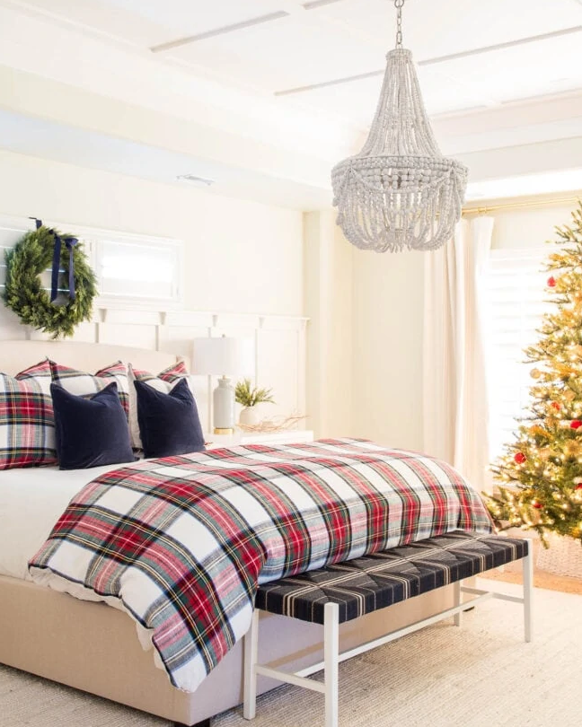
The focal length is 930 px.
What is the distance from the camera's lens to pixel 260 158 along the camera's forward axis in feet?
18.8

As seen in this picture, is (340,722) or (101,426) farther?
(101,426)

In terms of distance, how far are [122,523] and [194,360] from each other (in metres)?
2.86

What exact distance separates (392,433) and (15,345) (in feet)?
10.4

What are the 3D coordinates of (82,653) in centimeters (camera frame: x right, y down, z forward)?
(-74, 104, 331)

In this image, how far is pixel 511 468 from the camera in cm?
548

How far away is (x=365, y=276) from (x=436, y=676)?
164 inches

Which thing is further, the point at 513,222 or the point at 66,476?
the point at 513,222

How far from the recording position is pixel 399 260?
7096 millimetres

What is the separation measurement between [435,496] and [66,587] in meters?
1.60

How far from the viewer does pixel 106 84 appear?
15.9 ft

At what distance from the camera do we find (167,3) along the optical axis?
4214mm

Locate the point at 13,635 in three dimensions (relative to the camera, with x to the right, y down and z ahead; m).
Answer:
(-1.07, 1.05, 3.59)

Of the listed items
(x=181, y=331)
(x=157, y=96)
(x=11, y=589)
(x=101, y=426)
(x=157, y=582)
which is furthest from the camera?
(x=181, y=331)

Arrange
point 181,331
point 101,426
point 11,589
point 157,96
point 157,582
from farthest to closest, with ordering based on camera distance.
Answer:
point 181,331, point 157,96, point 101,426, point 11,589, point 157,582

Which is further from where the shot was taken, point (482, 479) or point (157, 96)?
point (482, 479)

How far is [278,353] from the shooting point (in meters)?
6.82

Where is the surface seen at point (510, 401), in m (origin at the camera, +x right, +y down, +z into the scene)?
(1.56, 0.27, 6.57)

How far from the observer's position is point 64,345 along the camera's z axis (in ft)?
17.1

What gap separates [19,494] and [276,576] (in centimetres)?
119

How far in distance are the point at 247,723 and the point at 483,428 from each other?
152 inches

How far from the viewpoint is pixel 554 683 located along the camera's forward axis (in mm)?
3466

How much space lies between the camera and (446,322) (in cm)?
675
